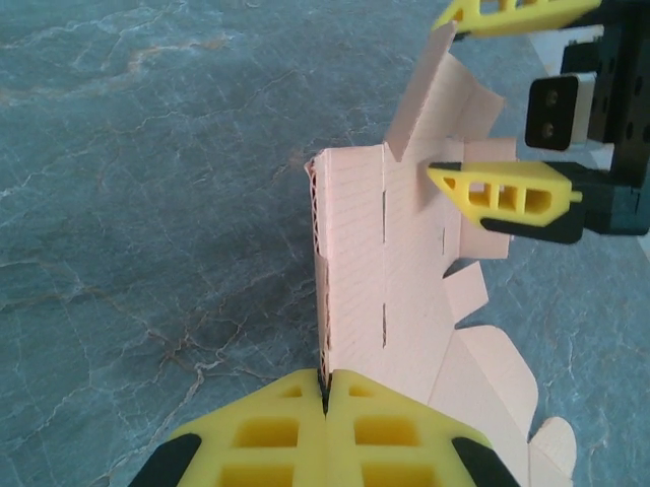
Distance of the surface at (522, 346) from the lens?

approximately 0.336 metres

What's the camera's distance to the sheet at (406, 274)?

approximately 0.185 metres

Report the depth difference of the surface at (555, 311) with respect to the surface at (317, 352).

approximately 0.154 metres

Could you check if the surface at (226, 65) is closer to the camera than 0.7 metres?

yes

what is distance of the surface at (571, 450) to the camera

approximately 0.314 metres

Which has the larger distance to the camera, the surface at (498, 306) or the surface at (242, 274)?

the surface at (498, 306)

Calculate the distance from the surface at (317, 352) to the surface at (226, 65).

approximately 0.203 metres

